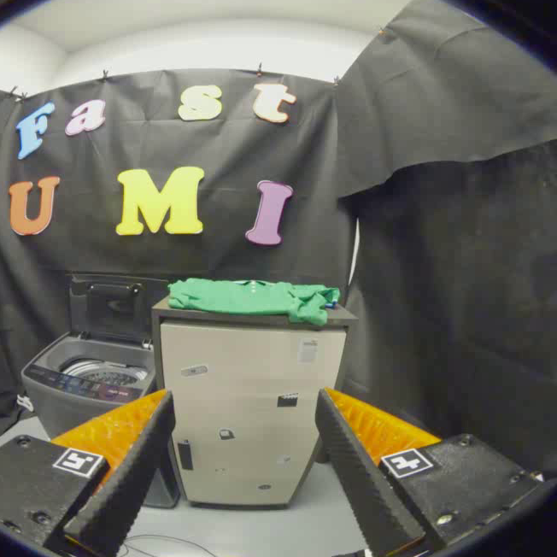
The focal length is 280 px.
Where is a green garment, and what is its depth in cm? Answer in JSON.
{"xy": [225, 297], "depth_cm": 55.6}
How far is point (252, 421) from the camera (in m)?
0.544
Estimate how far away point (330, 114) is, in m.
0.998
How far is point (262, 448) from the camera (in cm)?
56.5
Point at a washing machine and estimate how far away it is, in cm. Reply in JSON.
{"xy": [77, 370], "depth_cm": 68.0}
